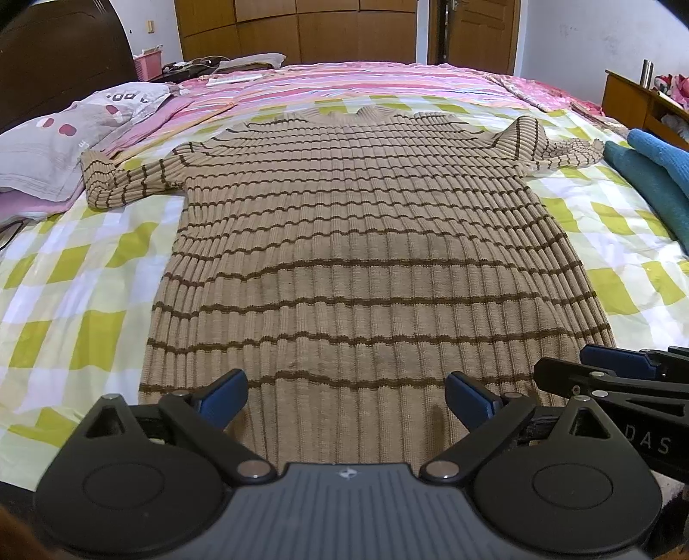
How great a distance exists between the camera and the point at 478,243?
0.22 metres

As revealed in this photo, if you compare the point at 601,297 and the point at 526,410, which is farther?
the point at 601,297

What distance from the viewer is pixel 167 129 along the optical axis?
58.2 centimetres

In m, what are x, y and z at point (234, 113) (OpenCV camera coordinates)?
(-0.245, -0.404, 0.581)

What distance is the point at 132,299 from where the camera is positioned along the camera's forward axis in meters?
0.22

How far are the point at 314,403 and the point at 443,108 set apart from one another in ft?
1.82

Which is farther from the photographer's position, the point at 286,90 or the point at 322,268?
the point at 286,90

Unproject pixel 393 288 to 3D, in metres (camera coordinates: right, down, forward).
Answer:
(0.029, -0.007, 0.204)

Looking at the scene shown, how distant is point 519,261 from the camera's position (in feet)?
0.72

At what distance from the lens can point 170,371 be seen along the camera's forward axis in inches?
6.77

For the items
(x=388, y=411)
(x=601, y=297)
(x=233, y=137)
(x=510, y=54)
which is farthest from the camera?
(x=510, y=54)

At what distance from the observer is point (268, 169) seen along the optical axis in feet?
1.05

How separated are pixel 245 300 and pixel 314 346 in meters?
0.06

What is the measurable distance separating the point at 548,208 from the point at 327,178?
239mm

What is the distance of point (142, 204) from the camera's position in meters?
0.31

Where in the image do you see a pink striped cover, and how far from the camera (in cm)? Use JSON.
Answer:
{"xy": [366, 82], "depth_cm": 72.0}

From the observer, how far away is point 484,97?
2.113 feet

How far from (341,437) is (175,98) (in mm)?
967
